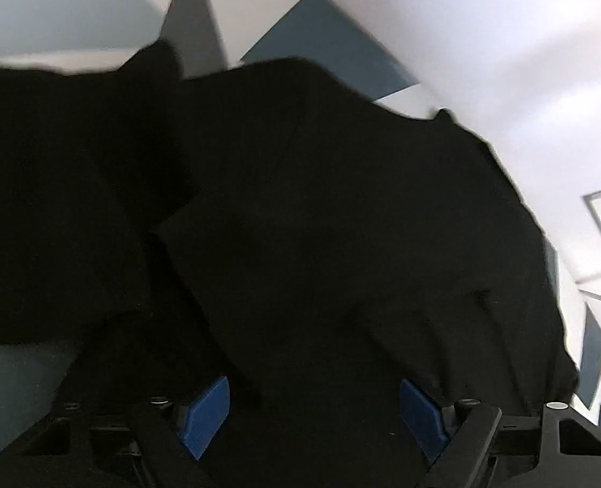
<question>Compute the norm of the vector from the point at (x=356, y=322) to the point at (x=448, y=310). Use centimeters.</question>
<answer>7 centimeters.</answer>
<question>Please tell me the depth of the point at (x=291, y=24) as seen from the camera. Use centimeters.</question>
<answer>24 centimeters.</answer>
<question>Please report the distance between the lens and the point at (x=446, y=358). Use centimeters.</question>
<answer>22 centimeters.</answer>
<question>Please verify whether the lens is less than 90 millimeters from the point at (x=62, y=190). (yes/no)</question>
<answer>No.</answer>
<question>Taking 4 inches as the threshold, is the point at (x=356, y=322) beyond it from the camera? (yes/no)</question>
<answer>Yes.</answer>
